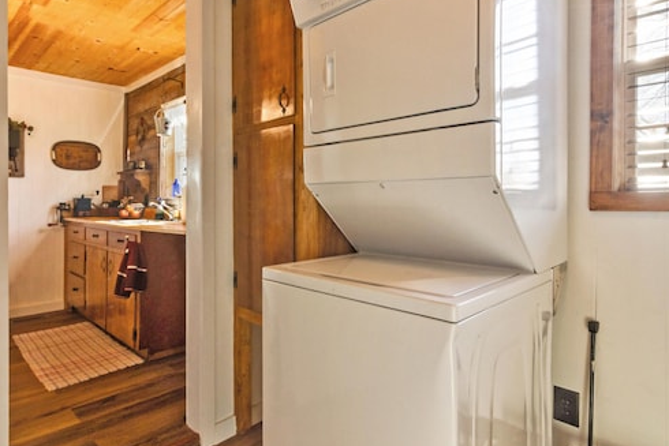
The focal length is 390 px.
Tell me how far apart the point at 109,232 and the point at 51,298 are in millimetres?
1635

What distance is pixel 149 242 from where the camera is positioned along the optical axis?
2.73 m

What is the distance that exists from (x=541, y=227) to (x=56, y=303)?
4.61 meters

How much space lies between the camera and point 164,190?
4.01 m

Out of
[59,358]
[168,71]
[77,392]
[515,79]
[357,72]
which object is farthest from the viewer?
[168,71]

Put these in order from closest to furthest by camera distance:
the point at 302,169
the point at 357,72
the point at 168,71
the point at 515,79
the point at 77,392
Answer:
the point at 515,79 < the point at 357,72 < the point at 302,169 < the point at 77,392 < the point at 168,71

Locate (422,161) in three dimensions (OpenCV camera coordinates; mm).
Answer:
(232, -167, 1065)

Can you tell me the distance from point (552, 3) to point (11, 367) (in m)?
3.62

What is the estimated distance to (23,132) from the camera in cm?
371

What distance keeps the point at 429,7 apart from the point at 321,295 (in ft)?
2.66

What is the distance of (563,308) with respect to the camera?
140 centimetres

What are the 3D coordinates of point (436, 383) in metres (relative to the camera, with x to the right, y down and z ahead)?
(0.21, 0.33, 0.84)

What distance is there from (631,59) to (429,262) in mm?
874

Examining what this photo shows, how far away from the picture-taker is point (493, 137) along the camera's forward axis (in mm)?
941

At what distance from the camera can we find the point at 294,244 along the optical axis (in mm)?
1592

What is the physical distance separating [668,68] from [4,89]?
83.8 inches

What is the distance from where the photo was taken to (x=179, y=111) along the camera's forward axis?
3728 millimetres

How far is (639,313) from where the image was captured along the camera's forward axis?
1.27 m

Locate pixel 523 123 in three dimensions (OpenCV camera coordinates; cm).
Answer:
(48, -26, 104)

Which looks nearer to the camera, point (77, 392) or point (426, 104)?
point (426, 104)

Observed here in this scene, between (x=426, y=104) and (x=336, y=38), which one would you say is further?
(x=336, y=38)

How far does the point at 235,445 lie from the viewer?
192 centimetres

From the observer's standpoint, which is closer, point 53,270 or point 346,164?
point 346,164
